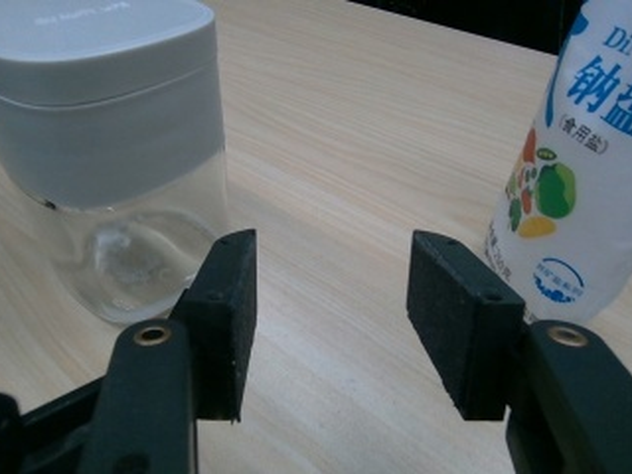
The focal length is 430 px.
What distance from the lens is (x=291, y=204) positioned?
0.832ft

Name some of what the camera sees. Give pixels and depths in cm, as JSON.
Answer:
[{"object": "blue-and-white salt bag", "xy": [609, 168], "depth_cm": 13.4}, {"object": "white lid", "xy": [87, 119], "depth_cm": 11.7}]

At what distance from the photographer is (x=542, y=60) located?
476 millimetres

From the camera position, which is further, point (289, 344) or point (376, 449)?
point (289, 344)

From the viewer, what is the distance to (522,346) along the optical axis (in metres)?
0.073

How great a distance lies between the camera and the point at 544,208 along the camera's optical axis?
16.0cm

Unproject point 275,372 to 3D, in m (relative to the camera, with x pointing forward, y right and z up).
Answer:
(0.173, -0.016, -0.055)

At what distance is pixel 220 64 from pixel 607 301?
360 mm

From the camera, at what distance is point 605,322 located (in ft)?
0.680

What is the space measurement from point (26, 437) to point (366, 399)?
129 mm

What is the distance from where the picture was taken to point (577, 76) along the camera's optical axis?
0.469 feet

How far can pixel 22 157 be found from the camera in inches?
4.96

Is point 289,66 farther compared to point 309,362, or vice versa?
point 289,66

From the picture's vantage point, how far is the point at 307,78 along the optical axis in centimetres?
39.0

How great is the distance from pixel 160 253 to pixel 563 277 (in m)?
0.173

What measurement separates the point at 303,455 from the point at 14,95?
14.4 cm

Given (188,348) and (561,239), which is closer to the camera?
(188,348)

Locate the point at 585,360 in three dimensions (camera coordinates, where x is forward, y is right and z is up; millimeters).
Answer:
(63, 39, -18)
